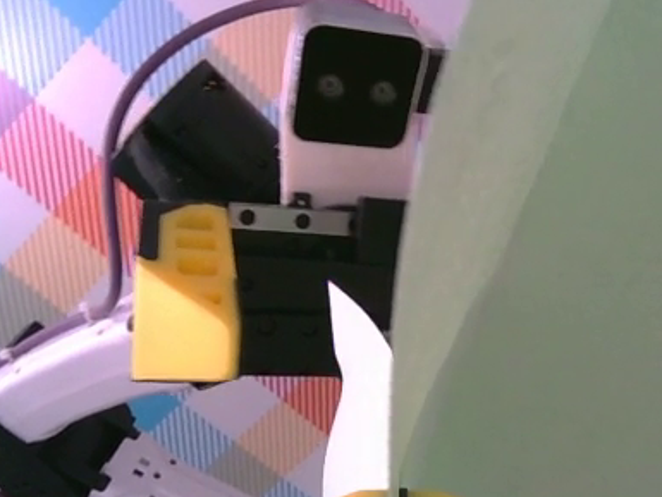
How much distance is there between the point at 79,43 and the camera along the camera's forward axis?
28.68 inches

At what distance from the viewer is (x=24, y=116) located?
749 mm

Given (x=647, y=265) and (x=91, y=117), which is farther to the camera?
(x=91, y=117)

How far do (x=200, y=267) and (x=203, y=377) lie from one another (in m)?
0.033

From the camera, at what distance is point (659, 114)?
14.7cm

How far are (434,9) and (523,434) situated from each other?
2.115 feet

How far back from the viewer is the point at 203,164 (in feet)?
1.000

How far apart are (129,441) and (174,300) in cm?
41.7

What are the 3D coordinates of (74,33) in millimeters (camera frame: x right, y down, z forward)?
(-262, -221, 725)

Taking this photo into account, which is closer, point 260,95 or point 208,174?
point 208,174

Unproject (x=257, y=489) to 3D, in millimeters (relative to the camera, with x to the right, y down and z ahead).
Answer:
(-98, 322, 903)

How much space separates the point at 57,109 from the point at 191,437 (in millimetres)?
424

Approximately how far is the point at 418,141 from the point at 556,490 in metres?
0.134

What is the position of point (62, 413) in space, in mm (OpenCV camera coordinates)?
(-181, 112, 469)

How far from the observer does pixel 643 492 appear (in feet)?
0.505

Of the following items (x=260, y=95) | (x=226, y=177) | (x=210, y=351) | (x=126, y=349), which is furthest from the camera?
(x=260, y=95)

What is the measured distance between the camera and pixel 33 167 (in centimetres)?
76.6

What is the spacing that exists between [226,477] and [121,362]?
0.532 m

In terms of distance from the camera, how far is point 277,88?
72.4cm

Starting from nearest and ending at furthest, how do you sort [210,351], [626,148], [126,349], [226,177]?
[626,148]
[210,351]
[226,177]
[126,349]

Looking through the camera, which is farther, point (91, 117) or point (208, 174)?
point (91, 117)

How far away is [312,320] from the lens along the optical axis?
0.249 m

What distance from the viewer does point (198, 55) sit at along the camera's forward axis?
2.351 feet
